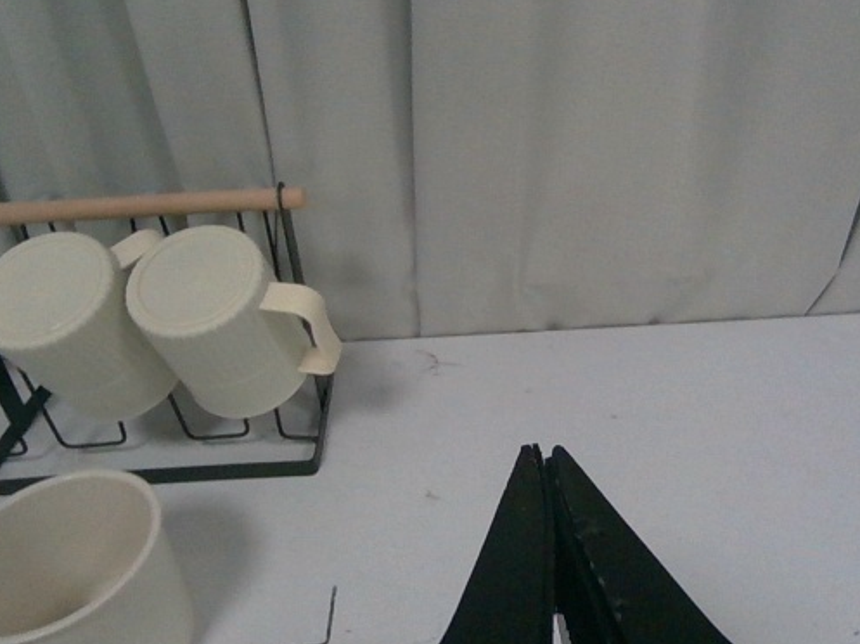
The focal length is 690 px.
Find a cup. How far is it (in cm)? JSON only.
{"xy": [206, 300], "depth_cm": 36.5}
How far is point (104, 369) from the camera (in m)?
0.379
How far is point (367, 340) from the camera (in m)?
0.588
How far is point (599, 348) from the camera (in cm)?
57.8
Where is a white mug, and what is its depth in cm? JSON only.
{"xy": [49, 300], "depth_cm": 35.9}
